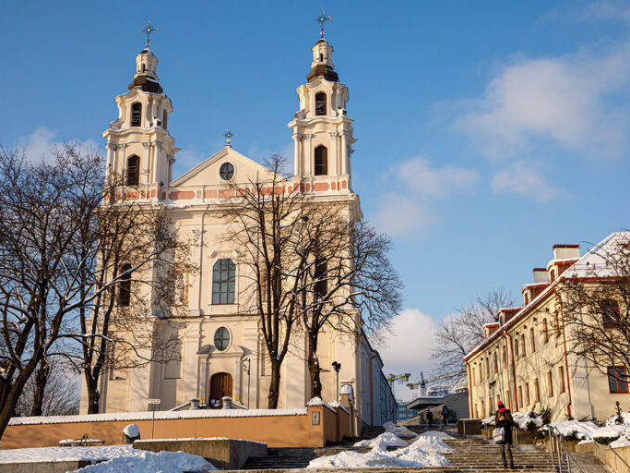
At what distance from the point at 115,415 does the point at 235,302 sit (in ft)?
45.8

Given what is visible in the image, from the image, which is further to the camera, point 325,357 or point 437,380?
point 437,380

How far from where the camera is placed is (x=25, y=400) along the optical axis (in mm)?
61970

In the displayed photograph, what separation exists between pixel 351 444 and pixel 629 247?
1021 centimetres

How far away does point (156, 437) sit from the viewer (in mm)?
24058

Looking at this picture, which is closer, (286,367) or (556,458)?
(556,458)

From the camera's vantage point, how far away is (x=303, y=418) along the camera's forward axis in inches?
919

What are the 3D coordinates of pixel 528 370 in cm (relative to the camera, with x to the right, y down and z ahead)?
(901, 565, 3236)

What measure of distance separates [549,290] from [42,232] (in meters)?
17.2

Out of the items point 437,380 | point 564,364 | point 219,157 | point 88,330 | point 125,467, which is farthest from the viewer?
point 437,380

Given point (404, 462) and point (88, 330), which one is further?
point (88, 330)

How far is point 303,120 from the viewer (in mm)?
40629

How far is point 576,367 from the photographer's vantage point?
25953mm

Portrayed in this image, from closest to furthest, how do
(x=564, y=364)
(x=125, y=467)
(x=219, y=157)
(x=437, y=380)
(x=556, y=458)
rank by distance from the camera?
(x=125, y=467) → (x=556, y=458) → (x=564, y=364) → (x=219, y=157) → (x=437, y=380)

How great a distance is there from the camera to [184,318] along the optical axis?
124 ft

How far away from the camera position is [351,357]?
3608 centimetres

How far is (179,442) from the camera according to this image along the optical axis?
18.4 meters

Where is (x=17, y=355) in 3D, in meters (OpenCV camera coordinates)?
(-8.00, 3.19, 20.76)

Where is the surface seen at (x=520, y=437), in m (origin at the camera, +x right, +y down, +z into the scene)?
(6.65, 6.48, 24.82)

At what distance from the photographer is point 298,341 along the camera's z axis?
3679 centimetres

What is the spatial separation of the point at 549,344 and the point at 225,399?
1252 cm

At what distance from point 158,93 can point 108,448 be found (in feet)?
91.5

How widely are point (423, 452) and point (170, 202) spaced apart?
24.8 m
